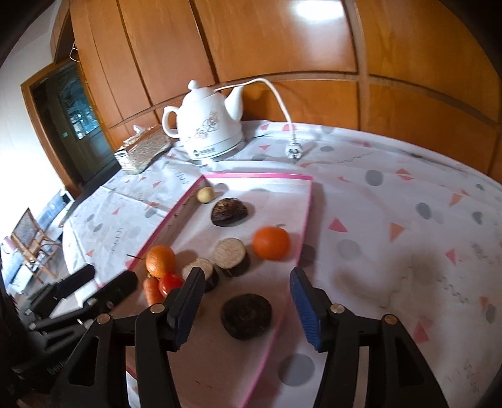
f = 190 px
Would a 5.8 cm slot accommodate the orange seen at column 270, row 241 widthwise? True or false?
True.

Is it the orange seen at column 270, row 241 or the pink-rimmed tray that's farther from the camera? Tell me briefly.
It would be the orange.

